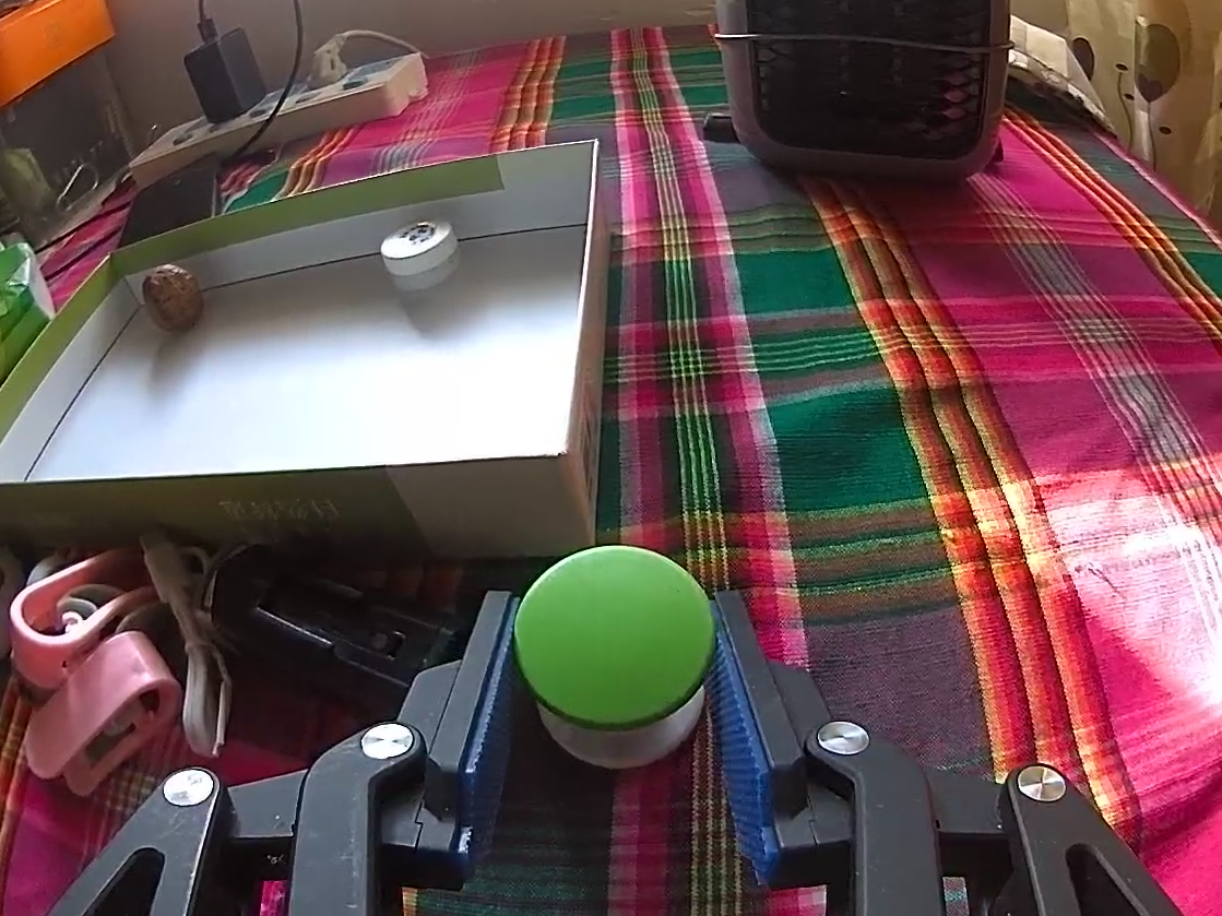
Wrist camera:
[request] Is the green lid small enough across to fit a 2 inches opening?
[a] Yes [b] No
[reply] a
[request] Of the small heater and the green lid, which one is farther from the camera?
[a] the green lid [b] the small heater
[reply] b
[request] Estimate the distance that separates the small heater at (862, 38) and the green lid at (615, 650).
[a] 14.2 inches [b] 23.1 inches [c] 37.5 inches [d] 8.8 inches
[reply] d
